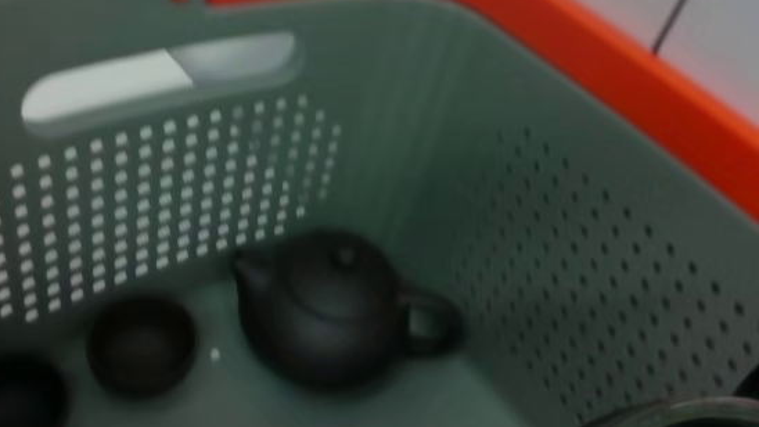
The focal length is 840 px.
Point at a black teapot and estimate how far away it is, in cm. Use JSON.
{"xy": [326, 309], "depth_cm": 38.0}
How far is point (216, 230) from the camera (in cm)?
39.5
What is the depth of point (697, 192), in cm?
29.0
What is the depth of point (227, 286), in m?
0.426
